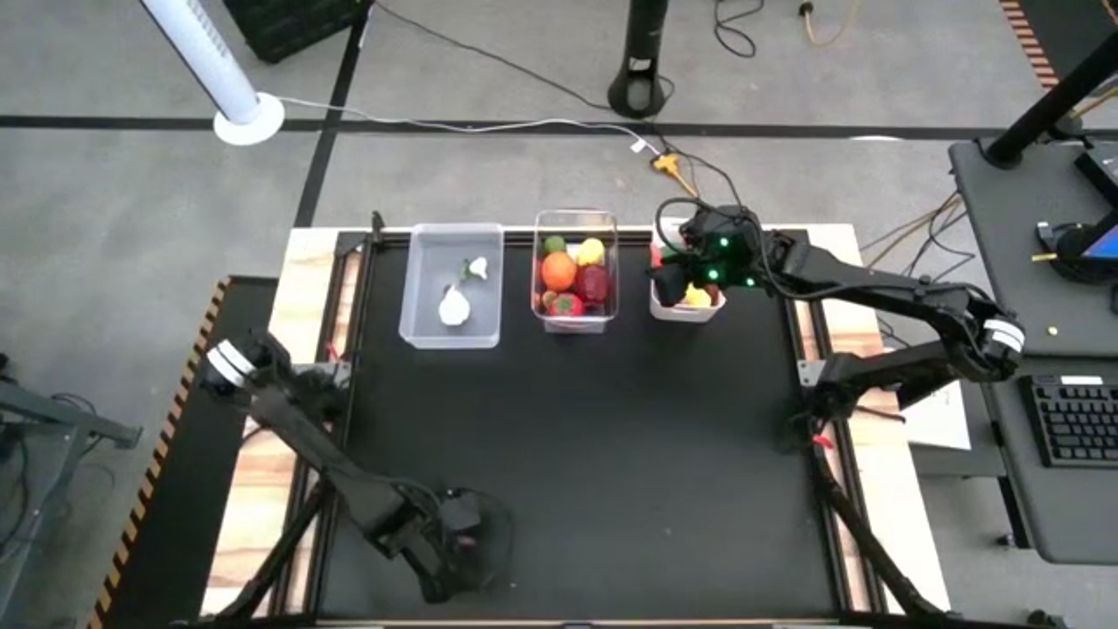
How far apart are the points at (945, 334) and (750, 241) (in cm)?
26.1
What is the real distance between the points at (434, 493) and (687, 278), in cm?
52.2
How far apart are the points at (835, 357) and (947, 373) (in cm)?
19.0
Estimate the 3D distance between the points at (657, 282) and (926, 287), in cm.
34.6
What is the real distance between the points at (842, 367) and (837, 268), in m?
0.230
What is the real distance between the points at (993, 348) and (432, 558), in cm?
72.9
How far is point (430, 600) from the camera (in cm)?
78.1
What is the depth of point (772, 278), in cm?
76.4
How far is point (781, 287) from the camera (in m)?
0.761
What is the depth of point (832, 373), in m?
0.901
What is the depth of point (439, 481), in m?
0.881
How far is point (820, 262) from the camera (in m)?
0.749
